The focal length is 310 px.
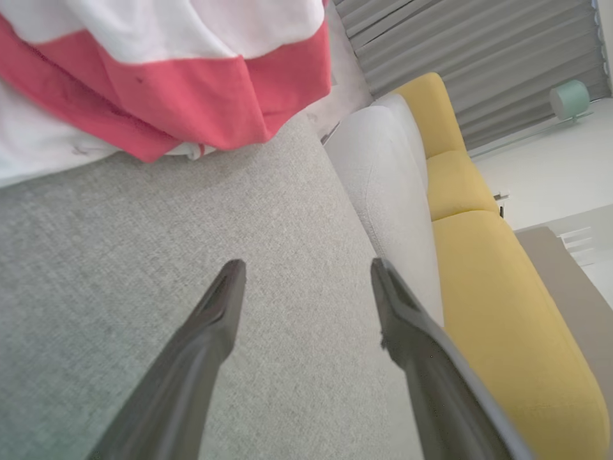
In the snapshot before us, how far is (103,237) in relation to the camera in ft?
0.386

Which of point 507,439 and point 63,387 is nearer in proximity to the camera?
point 507,439

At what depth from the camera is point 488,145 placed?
3.270m

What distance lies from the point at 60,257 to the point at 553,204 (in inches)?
91.24

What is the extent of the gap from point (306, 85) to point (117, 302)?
0.488 feet

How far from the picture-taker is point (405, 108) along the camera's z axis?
221.6 cm

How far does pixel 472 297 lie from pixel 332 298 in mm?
991

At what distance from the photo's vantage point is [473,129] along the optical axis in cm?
332.3

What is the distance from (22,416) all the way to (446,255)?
1436mm

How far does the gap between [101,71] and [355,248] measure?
10.86 inches

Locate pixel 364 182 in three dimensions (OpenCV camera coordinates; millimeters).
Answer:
(131, -106, 704)

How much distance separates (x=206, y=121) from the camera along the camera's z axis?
0.427 feet

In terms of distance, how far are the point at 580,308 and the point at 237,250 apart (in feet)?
4.976

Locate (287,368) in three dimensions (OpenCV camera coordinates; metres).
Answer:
(-0.011, 0.081, 0.178)

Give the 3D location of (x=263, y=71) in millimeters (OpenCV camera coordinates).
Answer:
(-21, -79, 158)

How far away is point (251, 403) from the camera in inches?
5.93

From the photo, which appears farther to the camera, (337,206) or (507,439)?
(337,206)

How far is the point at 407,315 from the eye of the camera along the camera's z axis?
7.8 cm

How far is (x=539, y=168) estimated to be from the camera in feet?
7.532

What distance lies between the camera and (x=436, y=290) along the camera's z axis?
2.904 ft

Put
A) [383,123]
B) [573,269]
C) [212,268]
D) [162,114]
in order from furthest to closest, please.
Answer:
[573,269] → [383,123] → [212,268] → [162,114]

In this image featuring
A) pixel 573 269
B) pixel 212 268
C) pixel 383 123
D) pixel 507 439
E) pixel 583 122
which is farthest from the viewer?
pixel 583 122

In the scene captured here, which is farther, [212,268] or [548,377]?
[548,377]
